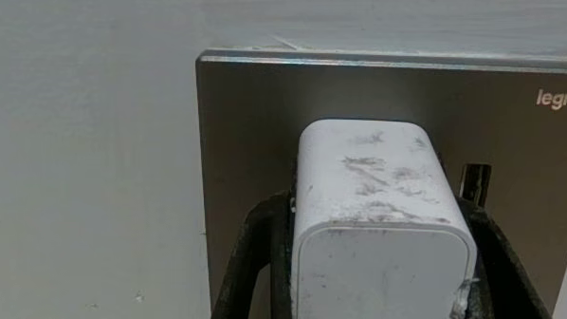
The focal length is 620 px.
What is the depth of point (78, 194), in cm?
14.5
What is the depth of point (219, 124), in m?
0.13
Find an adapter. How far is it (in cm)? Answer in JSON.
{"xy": [379, 310], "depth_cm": 10.2}
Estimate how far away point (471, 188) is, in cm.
13.7
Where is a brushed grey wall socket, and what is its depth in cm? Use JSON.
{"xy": [558, 179], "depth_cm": 13.6}
